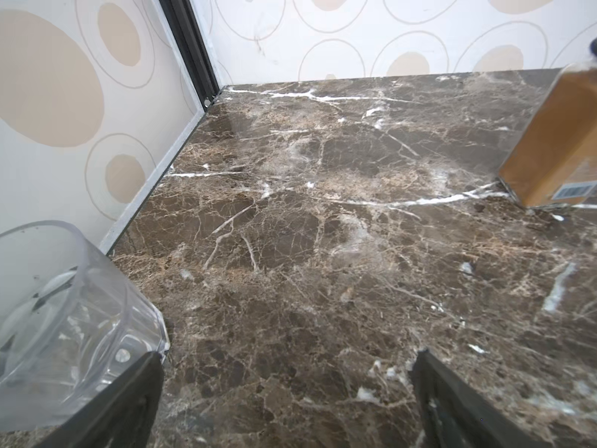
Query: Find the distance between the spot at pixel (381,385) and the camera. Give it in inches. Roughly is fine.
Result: 6 in
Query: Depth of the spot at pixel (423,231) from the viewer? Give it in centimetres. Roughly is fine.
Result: 20 cm
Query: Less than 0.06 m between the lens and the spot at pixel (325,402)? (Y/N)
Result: N
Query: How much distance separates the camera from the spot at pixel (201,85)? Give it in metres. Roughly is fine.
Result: 0.42 m
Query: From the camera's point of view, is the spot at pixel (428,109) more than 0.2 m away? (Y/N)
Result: Y
